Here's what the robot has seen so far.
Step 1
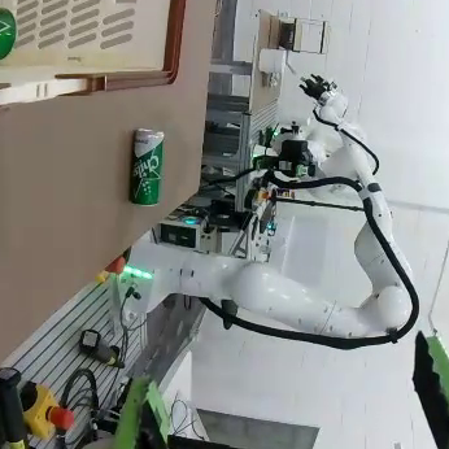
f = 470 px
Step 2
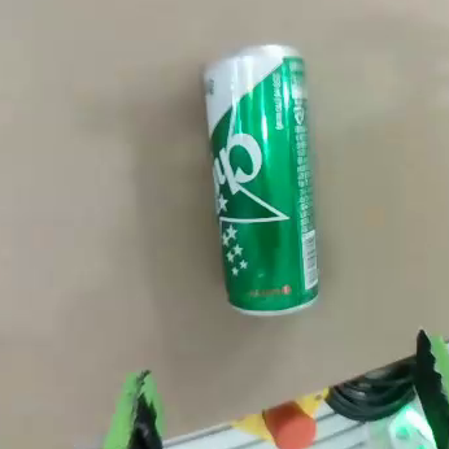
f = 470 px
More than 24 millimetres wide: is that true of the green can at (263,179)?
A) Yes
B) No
A
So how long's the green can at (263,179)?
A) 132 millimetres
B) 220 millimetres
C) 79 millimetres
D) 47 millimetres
A
